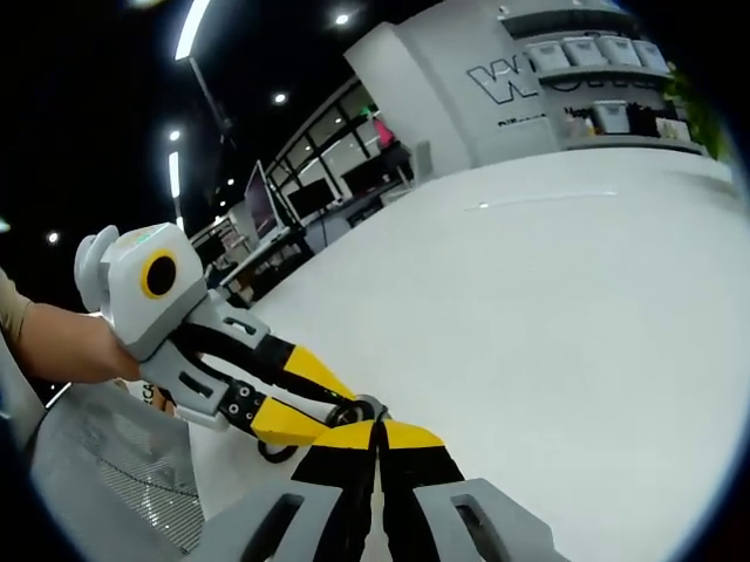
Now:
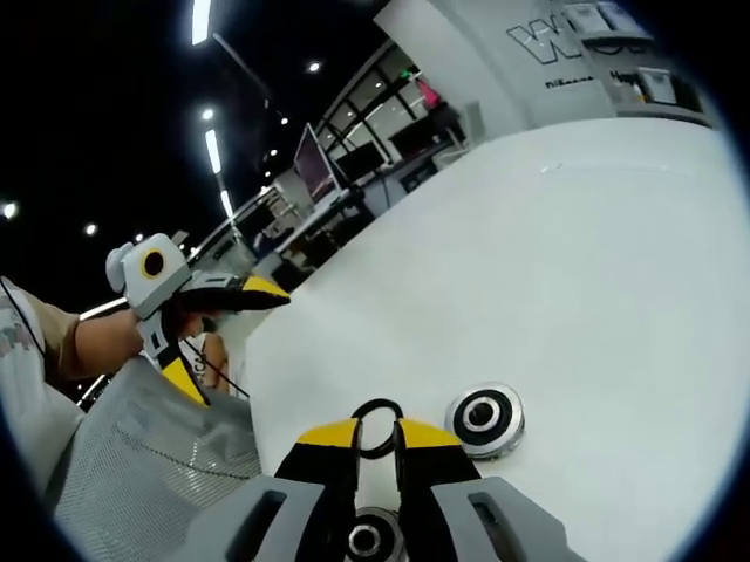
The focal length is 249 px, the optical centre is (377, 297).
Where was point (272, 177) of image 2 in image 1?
[227, 207]
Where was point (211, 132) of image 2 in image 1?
[175, 155]
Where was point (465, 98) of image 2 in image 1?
[418, 138]
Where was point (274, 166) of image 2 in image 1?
[229, 197]
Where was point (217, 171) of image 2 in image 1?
[175, 196]
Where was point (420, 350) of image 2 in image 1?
hidden
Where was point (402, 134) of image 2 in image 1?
[355, 171]
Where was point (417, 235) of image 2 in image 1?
[343, 273]
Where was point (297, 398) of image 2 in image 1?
hidden
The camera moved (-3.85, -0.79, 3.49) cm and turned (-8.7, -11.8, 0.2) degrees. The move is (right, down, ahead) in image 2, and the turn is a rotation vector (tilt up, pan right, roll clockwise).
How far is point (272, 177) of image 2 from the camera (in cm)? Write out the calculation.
In image 1: (227, 207)
Lens distortion: too large to triangulate
Depth by eye ≈ 411.5 cm
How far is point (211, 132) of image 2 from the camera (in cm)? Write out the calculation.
In image 1: (175, 155)
Lens distortion: too large to triangulate
Depth by eye ≈ 173.2 cm
